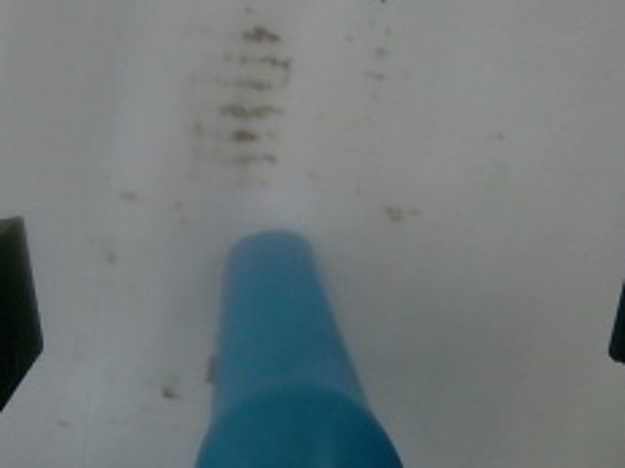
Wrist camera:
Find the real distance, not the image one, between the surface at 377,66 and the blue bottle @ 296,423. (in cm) roughly 18.4 centimetres
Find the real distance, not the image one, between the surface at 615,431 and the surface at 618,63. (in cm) roughly 19.0 centimetres
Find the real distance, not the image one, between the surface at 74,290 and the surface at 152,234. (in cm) roughly 4.9 centimetres
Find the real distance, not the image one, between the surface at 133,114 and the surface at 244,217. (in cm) roughly 7.0 centimetres
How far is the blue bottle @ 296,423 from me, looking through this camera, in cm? roughly 13.1 centimetres
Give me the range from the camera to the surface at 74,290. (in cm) roughly 27.8 centimetres
